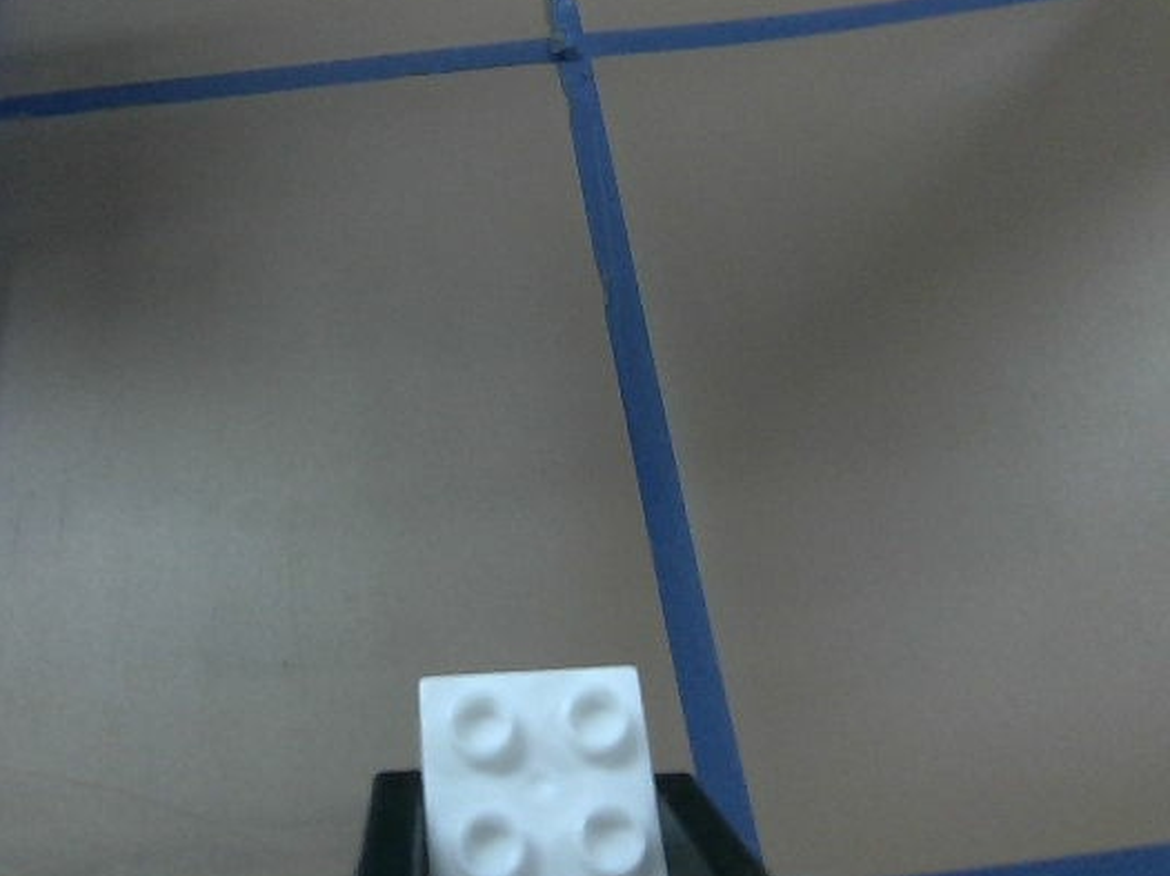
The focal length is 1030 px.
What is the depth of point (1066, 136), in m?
0.29
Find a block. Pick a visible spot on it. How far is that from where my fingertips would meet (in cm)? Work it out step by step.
Where the fingertips would meet: at (539, 839), depth ~ 16.0 cm
Block: at (539, 788), depth ~ 14.1 cm
Forward = object depth - fingertip depth = 14.1 - 16.0 = -1.9 cm
Right of the fingertips ~ -0.1 cm
Down from the fingertips ~ -1.4 cm
Total distance = sqrt(forward**2 + right**2 + down**2) = sqrt((-1.9)**2 + (-0.1)**2 + (-1.4)**2) = 2.4 cm
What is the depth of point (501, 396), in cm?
26.4
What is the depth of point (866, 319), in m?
0.27
